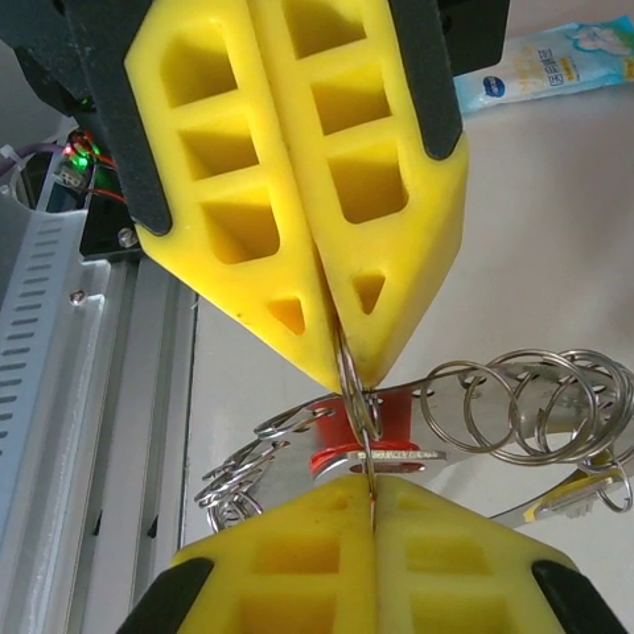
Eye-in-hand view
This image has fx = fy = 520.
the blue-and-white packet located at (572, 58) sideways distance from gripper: 15.7cm to the right
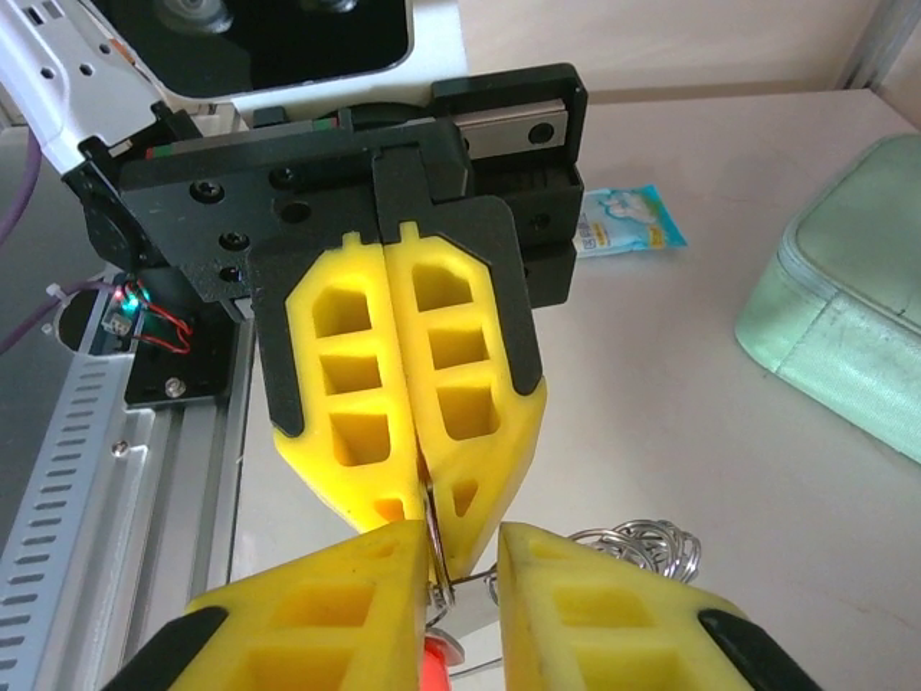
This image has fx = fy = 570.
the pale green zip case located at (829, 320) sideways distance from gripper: 23.0cm to the right
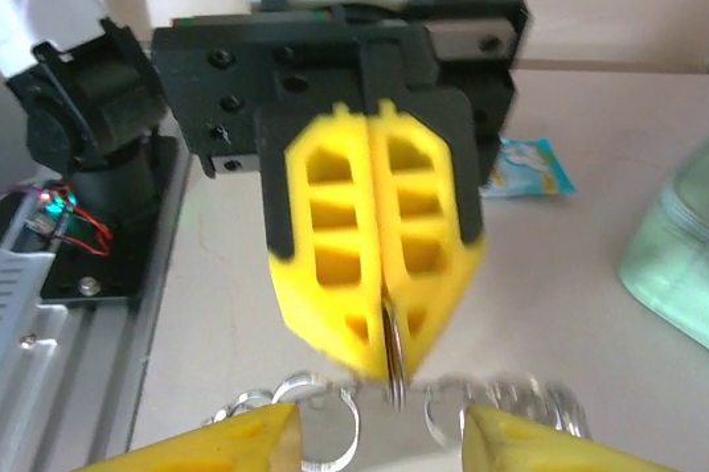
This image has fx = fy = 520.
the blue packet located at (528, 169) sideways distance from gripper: 13.8cm to the right
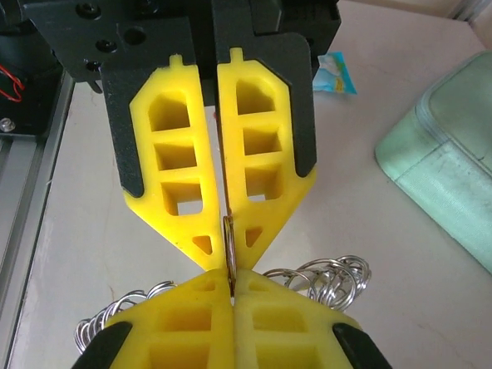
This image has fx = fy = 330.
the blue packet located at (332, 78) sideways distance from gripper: 13.7cm to the right
